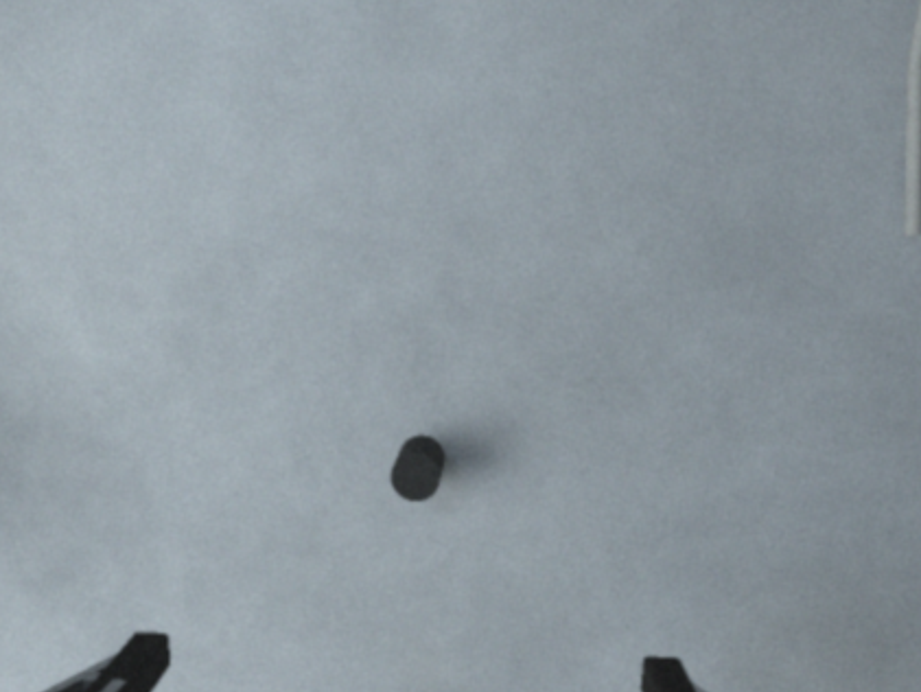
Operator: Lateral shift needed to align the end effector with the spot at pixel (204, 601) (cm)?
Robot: 7.8 centimetres to the left
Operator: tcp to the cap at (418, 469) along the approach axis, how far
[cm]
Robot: 9.0 centimetres
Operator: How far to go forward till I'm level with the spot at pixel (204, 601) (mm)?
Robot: 115 millimetres
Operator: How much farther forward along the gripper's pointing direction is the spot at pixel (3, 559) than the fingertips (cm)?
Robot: 11.7 centimetres
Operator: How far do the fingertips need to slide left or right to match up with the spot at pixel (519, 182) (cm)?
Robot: 2.6 centimetres to the right
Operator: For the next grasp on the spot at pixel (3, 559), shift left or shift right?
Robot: left
